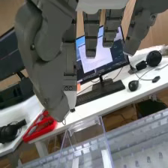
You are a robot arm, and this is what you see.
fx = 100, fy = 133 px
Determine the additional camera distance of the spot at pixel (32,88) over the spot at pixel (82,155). Measured from the camera, the spot at pixel (32,88) sits behind the spot at pixel (82,155) by 30.2 inches.
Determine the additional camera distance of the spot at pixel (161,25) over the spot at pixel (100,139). Measured from the camera, the spot at pixel (161,25) sits behind the spot at pixel (100,139) by 84.0 inches.
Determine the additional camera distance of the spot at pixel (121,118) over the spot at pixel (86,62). Measured from the camera, the spot at pixel (121,118) sits behind the spot at pixel (86,62) by 28.2 inches.
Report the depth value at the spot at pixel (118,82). The depth of the spot at pixel (118,82) is 32.7 inches.
